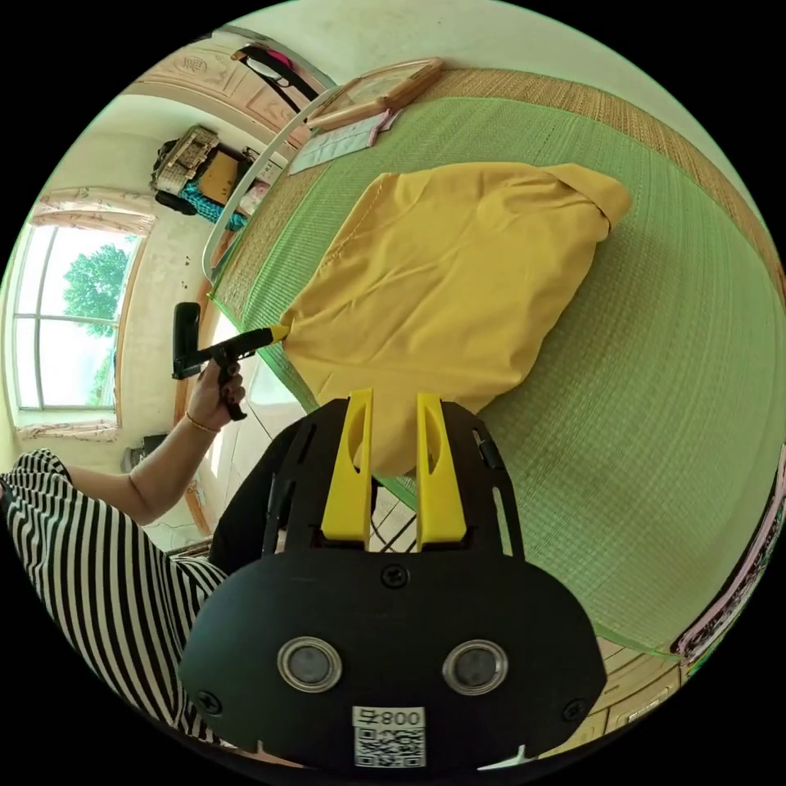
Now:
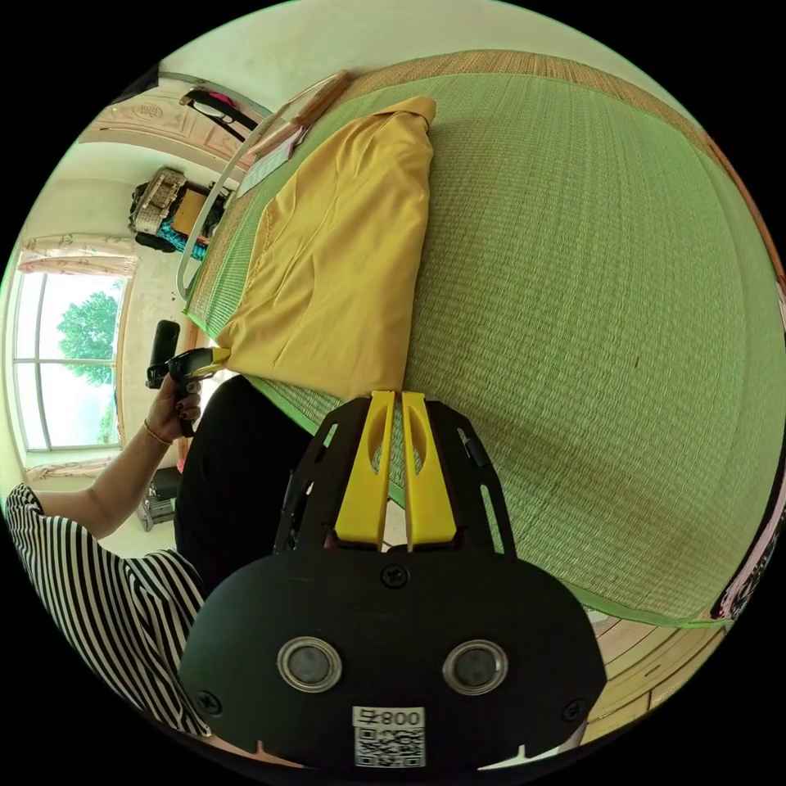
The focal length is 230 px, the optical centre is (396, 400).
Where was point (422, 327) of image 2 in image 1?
hidden
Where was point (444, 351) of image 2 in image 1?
hidden
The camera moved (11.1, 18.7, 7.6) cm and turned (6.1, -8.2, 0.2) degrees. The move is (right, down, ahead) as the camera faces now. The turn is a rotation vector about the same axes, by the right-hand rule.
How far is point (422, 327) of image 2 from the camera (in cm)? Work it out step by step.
In image 1: hidden, so can't triangulate
Estimated depth: about 19.6 cm
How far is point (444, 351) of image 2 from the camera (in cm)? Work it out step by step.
In image 1: hidden, so can't triangulate
Estimated depth: about 18.5 cm
